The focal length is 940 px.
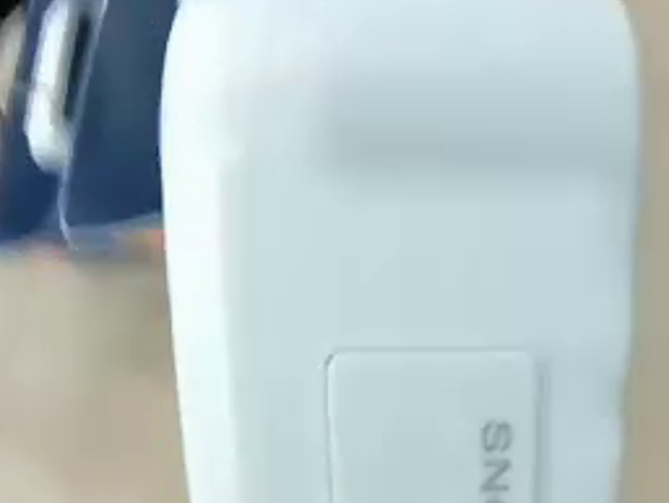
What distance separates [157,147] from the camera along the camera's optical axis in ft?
2.25

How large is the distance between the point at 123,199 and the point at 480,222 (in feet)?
1.99

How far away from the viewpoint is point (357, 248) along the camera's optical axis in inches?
3.34

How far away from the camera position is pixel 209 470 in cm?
9.1

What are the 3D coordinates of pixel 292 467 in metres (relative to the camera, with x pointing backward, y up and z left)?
(-0.089, -0.021, 0.004)

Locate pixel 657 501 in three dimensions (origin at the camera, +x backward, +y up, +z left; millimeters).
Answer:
(-346, -99, -125)

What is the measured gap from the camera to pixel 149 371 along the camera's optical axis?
70.0 centimetres

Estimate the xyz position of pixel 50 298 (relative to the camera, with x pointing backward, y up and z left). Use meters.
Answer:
(-0.898, -0.044, 0.279)

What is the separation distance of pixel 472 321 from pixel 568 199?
14mm

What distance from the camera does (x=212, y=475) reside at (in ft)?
0.30

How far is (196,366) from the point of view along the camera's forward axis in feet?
0.29

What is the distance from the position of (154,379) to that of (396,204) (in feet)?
2.08

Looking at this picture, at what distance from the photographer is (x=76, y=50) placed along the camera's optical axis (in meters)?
0.77

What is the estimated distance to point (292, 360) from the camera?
87mm

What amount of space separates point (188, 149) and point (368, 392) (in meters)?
0.03

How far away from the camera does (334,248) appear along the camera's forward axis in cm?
8.5
